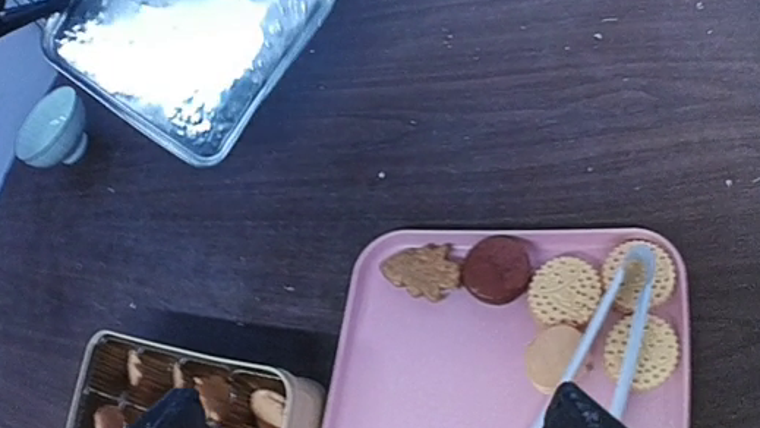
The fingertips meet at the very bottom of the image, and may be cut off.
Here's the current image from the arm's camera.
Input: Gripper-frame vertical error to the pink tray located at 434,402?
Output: down: 16.7 cm
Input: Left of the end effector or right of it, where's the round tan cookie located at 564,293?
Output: right
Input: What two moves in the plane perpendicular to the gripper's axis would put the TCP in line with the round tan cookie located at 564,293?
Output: right: 12.0 cm, then down: 10.5 cm
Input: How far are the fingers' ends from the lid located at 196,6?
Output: roughly 35.2 cm
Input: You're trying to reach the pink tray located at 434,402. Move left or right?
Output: right
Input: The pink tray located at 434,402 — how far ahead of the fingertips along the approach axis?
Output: roughly 13.1 cm
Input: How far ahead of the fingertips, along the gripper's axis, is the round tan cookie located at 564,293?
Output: roughly 15.9 cm
